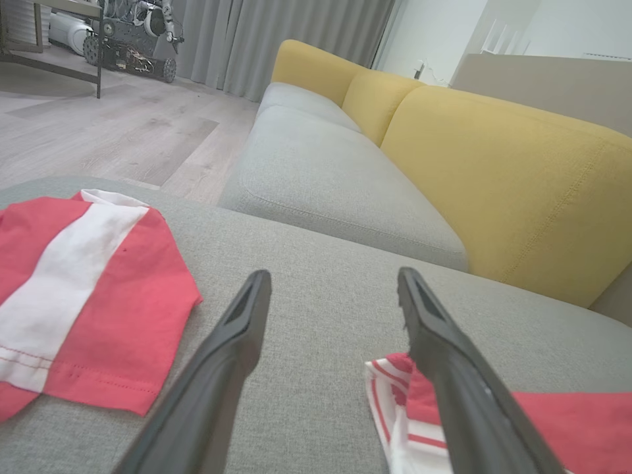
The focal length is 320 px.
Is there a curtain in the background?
Yes, a grey curtain hangs in the background.
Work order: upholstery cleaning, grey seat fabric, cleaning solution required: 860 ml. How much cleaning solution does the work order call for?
The work order calls for 860 ml of cleaning solution.
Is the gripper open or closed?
The gripper is open, with a gap between its two fingers.
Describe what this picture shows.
Two dark gripper fingers reach over a grey cushioned surface with red and white cloth items on it, while a grey seat with yellow back cushions stretches away toward a room with a light wood-look floor.
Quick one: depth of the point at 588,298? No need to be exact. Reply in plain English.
The depth is 71 centimeters.
